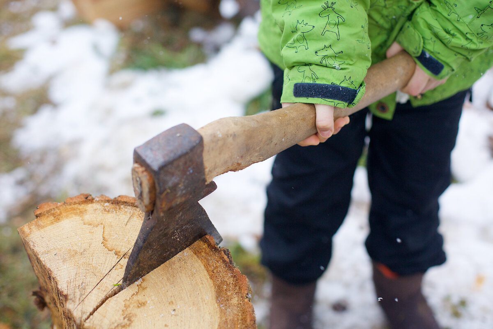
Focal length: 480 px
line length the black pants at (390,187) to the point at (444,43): 26.2 centimeters
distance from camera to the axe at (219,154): 48.6 centimeters
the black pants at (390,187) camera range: 78.2 centimeters
